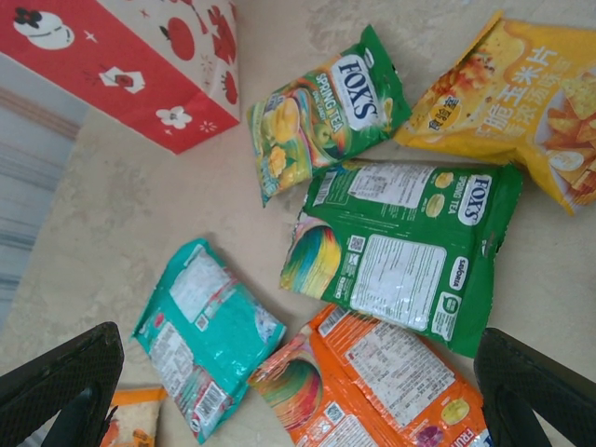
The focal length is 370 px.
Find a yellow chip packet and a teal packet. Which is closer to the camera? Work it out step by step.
Yellow chip packet: at (521, 94), depth: about 26.4 cm
Teal packet: at (207, 330), depth: about 33.9 cm
Depths: 26.4 < 33.9
Closer to the camera: yellow chip packet
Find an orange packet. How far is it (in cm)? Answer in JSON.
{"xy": [372, 373], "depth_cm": 25.4}
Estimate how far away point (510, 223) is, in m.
0.26
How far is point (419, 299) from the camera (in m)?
0.24
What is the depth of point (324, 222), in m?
0.30
